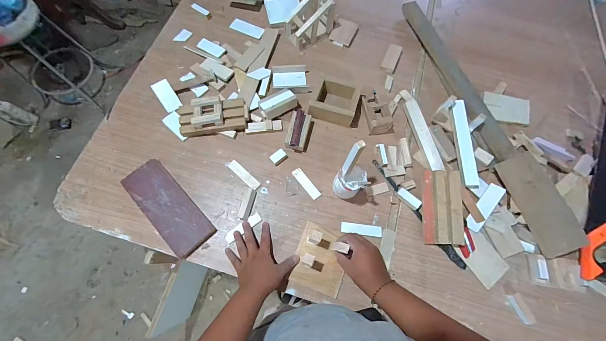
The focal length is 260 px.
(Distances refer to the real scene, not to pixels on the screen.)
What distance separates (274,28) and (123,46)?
1579 millimetres

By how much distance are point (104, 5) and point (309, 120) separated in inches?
79.95

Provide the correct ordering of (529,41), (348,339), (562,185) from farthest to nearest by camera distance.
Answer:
(529,41) → (562,185) → (348,339)

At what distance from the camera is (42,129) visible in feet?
4.664

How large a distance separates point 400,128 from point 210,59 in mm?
576

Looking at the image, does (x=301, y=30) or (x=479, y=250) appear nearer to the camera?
(x=479, y=250)

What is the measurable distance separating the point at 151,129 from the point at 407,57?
0.767 meters

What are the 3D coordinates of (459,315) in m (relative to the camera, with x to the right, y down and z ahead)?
(0.338, 0.314, 0.559)

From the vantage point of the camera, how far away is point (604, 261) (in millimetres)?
605

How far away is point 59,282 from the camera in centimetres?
120.2

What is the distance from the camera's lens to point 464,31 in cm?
86.3

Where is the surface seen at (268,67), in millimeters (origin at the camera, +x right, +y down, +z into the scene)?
(-100, -297, 744)

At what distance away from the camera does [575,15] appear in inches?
35.36

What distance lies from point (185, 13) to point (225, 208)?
2.095 feet

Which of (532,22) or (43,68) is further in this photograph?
(43,68)

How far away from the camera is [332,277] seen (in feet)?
1.876

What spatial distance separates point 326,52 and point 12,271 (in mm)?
1713

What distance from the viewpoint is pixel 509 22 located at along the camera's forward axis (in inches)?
33.77

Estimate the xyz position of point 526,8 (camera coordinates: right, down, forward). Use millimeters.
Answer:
(752, -545, 871)

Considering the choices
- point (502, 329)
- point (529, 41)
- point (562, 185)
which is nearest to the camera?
point (502, 329)

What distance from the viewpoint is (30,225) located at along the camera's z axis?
4.250 feet

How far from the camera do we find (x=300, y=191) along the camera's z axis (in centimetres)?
63.4

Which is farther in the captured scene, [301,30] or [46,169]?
[46,169]
